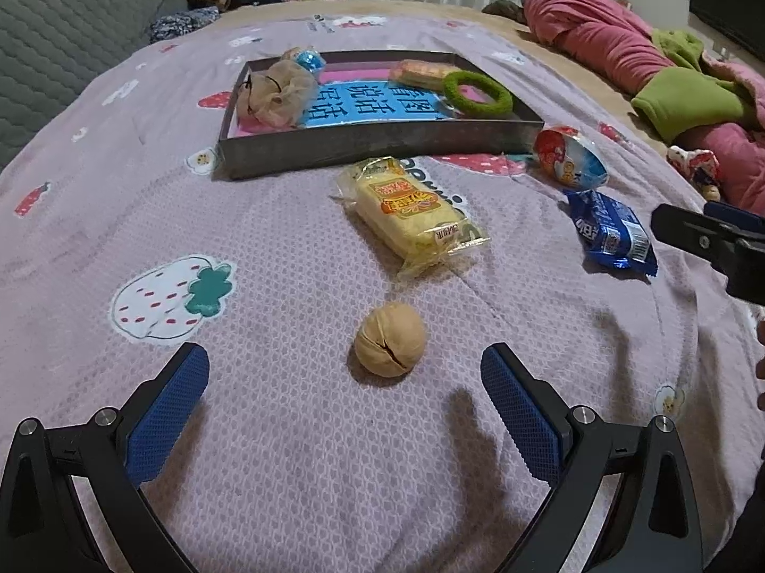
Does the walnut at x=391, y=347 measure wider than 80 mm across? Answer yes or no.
no
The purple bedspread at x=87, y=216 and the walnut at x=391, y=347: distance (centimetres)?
approximately 25.6 cm
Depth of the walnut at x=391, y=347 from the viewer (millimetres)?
approximately 129 mm
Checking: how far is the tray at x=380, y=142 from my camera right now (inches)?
approximately 10.2 in
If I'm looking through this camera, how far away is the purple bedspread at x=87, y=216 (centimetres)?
approximately 21.0 cm
